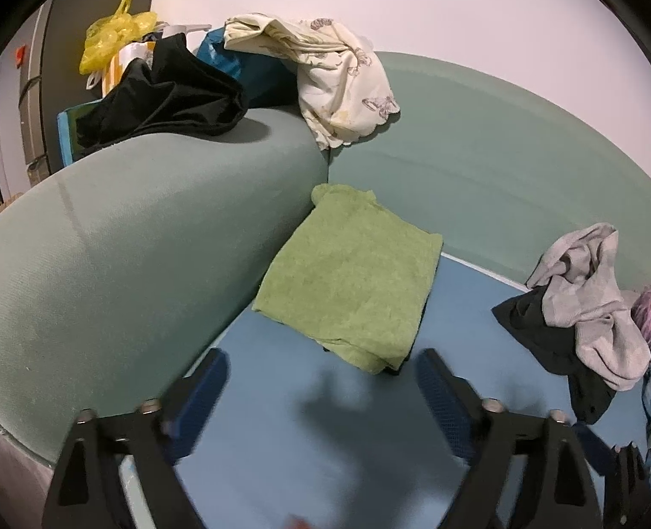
Looking at this photo, what's the depth of pixel (431, 419)? Round it. Don't use digits.
Twenty-three centimetres
Looking at this photo, what's the depth of pixel (285, 307)? Round it. Don't use digits.
Twenty-nine centimetres
Looking at this photo, what's the depth of pixel (178, 73)? Round it. Don't use digits.
Twenty-four centimetres
Looking at this photo, what's the depth of pixel (307, 261)? Round it. Don't use digits.
Thirty-one centimetres
Looking at this photo, what's the depth of pixel (209, 207)? Round it. Don't use digits.
Twenty-six centimetres
Looking at this photo, what's the depth of pixel (216, 246)? Round it. Don't use digits.
Twenty-eight centimetres
depth from camera for pixel (451, 478)
Round it. Don't use digits.
Seventeen centimetres
Pixel (209, 207) is how far from pixel (216, 246)? Round it. Don't use digits.
Four centimetres
